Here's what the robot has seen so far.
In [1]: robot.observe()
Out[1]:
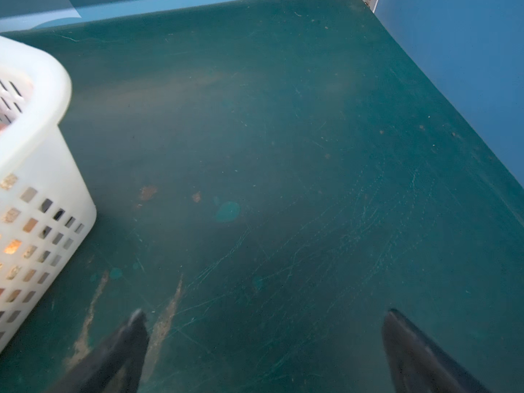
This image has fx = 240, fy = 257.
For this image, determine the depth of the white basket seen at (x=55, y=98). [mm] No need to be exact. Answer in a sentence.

I'd say 101 mm.

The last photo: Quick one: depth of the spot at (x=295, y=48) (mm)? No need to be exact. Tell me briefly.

286 mm, roughly.

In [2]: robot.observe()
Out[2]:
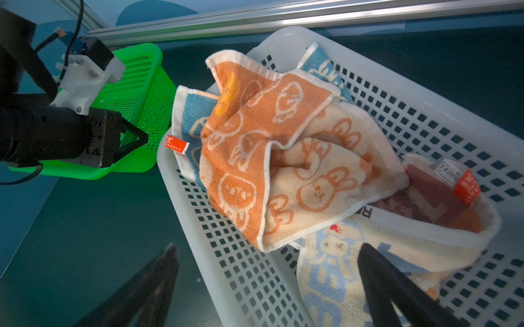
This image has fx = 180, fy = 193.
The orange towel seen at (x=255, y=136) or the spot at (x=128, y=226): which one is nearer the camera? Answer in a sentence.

That's the orange towel seen at (x=255, y=136).

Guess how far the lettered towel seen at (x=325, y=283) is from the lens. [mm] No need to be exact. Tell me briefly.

215 mm, roughly.

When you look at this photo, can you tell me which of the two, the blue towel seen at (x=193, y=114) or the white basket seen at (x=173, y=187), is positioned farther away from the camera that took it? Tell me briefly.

Farther: the blue towel

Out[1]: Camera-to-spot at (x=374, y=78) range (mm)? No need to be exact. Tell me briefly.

Around 261 mm.

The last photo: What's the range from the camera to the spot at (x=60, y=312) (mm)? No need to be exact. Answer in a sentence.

I'd say 329 mm.

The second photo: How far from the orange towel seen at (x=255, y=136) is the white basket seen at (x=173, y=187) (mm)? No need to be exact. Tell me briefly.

Close to 119 mm.

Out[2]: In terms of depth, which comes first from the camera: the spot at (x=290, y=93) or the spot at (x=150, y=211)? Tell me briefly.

The spot at (x=290, y=93), by the look of it.

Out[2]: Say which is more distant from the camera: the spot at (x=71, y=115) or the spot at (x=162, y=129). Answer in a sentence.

The spot at (x=162, y=129) is more distant.

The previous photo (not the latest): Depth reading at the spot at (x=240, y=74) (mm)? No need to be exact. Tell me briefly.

263 mm.

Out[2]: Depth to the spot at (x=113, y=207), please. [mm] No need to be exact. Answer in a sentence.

It's about 382 mm away.

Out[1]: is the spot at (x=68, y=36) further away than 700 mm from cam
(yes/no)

no

